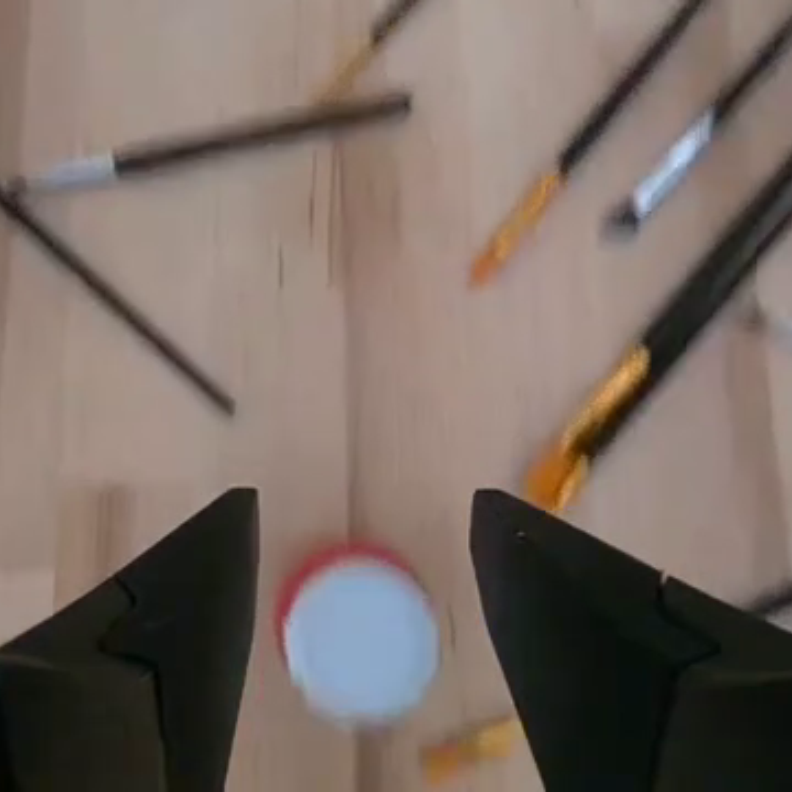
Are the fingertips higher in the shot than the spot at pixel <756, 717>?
Yes.

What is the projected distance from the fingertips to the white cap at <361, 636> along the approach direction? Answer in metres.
Approx. 0.006 metres.

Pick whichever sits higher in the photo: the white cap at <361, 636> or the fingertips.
The fingertips.

